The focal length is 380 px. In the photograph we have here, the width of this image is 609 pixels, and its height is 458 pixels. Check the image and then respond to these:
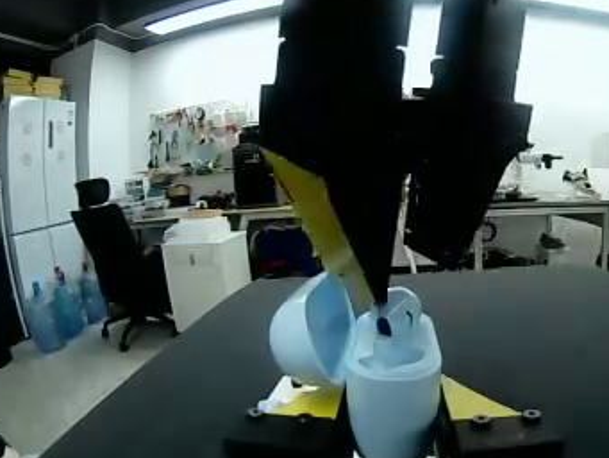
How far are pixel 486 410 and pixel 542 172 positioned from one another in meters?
2.796

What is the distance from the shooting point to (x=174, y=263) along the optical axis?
227.5cm

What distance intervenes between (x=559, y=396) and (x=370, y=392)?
0.879 ft

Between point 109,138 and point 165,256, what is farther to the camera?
point 109,138

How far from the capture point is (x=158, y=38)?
3465mm

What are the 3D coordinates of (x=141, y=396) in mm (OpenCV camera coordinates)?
(-175, 163, 334)

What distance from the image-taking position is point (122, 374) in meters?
1.916

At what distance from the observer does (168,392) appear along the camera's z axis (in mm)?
343

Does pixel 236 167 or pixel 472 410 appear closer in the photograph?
pixel 472 410

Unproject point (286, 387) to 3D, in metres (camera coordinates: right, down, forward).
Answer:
(-0.022, 0.142, 0.323)

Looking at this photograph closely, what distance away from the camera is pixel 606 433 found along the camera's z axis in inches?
7.00

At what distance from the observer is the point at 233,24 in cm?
324.4

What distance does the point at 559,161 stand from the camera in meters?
2.314

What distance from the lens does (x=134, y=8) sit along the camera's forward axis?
298.1cm

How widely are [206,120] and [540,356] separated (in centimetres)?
344.9

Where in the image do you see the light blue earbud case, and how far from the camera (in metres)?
[386, 371], 0.086 metres

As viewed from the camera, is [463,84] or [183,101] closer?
[463,84]

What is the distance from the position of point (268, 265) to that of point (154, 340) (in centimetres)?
106.5
